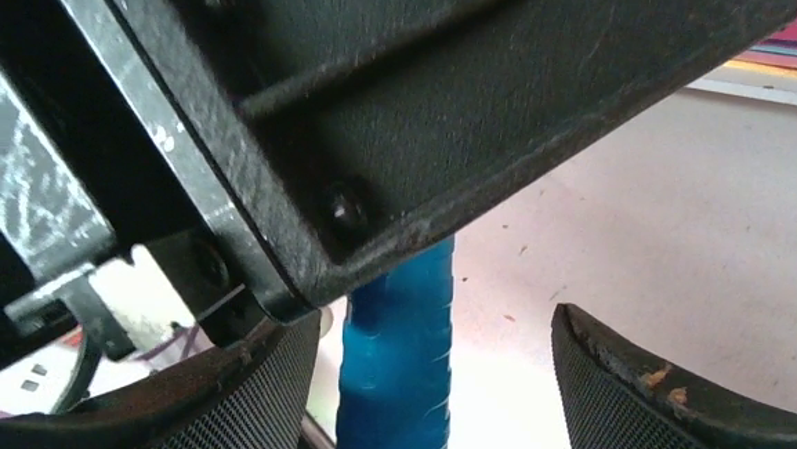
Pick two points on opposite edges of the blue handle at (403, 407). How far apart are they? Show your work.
Real size ~ 1.9 cm
Endpoints: (340, 406), (447, 408)
Size in pixels = sqrt((447 - 340)**2 + (408 - 406)**2) = 107 px
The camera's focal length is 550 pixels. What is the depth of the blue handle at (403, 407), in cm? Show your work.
Depth = focal length * real size / size in pixels = 550 * 1.9 / 107 = 9.8 cm
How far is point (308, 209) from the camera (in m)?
0.06
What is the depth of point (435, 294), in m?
0.09
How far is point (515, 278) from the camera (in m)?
0.48
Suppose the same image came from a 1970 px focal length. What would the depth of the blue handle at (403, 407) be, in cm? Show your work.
Depth = focal length * real size / size in pixels = 1970 * 1.9 / 107 = 35.0 cm
